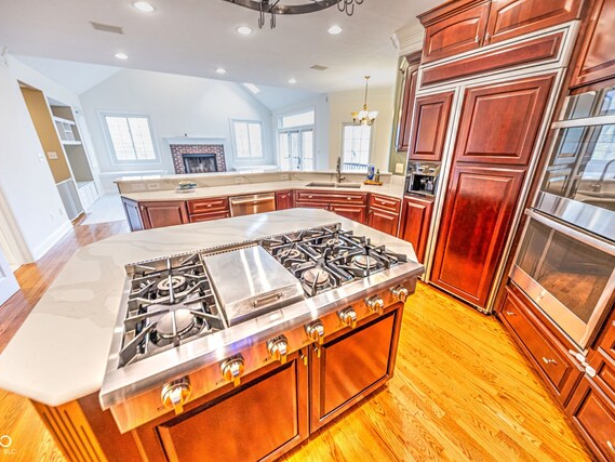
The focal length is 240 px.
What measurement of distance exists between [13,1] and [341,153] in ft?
19.3

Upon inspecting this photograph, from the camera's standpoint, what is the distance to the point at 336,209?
343cm

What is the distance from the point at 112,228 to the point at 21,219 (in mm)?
1458

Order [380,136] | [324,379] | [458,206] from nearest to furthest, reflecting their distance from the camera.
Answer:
[324,379] < [458,206] < [380,136]

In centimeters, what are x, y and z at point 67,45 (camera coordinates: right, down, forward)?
(-284, -220, 304)

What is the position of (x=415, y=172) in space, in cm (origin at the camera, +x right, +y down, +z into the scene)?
(106, -56, 231)

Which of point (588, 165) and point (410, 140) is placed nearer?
point (588, 165)

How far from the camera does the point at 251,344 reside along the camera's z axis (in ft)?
2.37

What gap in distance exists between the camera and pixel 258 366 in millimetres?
789

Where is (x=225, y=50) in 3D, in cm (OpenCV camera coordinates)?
(-102, -227, 312)

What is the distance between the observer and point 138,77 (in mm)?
7200

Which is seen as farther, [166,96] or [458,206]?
[166,96]

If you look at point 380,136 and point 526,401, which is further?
point 380,136

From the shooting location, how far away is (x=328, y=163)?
724 cm

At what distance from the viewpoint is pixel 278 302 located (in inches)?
32.3

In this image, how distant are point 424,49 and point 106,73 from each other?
7.77 meters

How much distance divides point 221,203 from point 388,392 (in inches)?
107

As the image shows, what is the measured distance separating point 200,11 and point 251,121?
23.9 ft

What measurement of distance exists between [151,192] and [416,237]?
3.29m

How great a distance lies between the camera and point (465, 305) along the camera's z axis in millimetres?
2178

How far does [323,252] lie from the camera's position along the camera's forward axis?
47.4 inches

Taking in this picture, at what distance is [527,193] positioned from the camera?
1.62 meters

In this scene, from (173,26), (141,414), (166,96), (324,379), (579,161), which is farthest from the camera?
(166,96)
